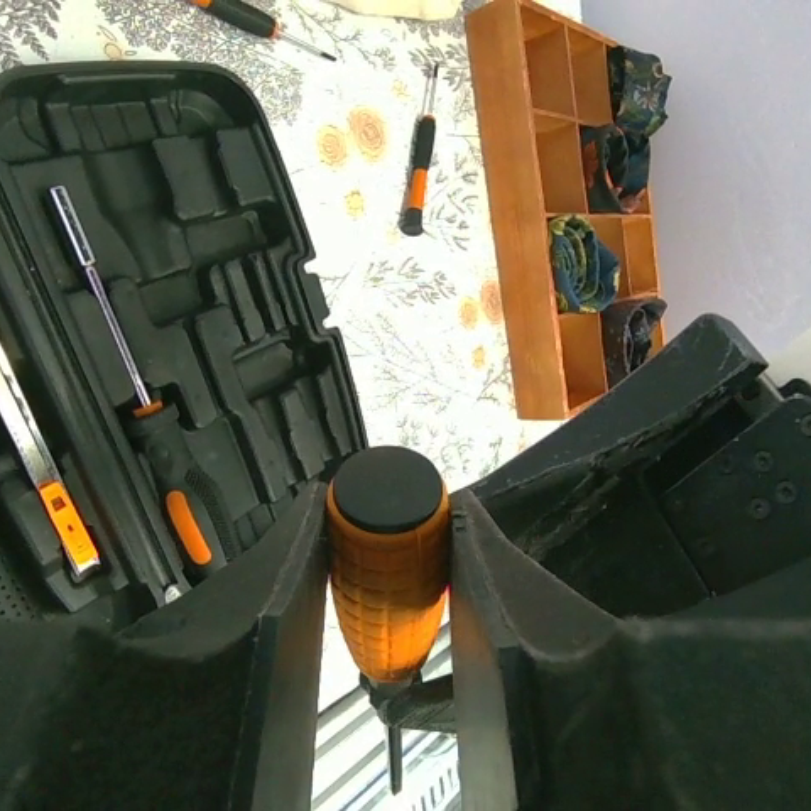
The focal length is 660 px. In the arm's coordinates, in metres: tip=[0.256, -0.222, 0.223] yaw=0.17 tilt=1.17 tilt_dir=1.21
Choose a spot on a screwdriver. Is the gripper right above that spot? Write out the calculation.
Screwdriver: pixel (191, 494)
Where the gripper would land: (48, 470)
Offset right in the image ~ 0.064 m
Offset up in the image ~ -0.013 m
Image right, in the arm's axes = (cos(yaw), sin(yaw)) = (cos(0.17), sin(0.17)) = (0.986, 0.169)
Image up, in the arm's axes = (-sin(yaw), cos(yaw)) = (-0.169, 0.986)
Move = offset right * image right + offset up * image up = 0.064 * (0.986, 0.169) + (-0.013) * (-0.169, 0.986) = (0.065, -0.002) m
New position = tip + move = (0.256, -0.222) + (0.065, -0.002) = (0.321, -0.224) m
Distance to move = sqrt(0.065**2 + (-0.002)**2) = 0.065 m
Lined up (within 0.02 m)? 0.065 >= 0.02, so no
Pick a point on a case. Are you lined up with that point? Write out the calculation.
Case: pixel (161, 151)
Where the gripper would land: (48, 470)
Offset right in the image ~ 0.047 m
Offset up in the image ~ 0.148 m
Image right, in the arm's axes = (cos(yaw), sin(yaw)) = (cos(0.17), sin(0.17)) = (0.986, 0.169)
Image up, in the arm's axes = (-sin(yaw), cos(yaw)) = (-0.169, 0.986)
Move = offset right * image right + offset up * image up = 0.047 * (0.986, 0.169) + 0.148 * (-0.169, 0.986) = (0.021, 0.154) m
New position = tip + move = (0.256, -0.222) + (0.021, 0.154) = (0.277, -0.068) m
Distance to move = sqrt(0.021**2 + 0.154**2) = 0.155 m
Lined up (within 0.02 m)? 0.155 >= 0.02, so no
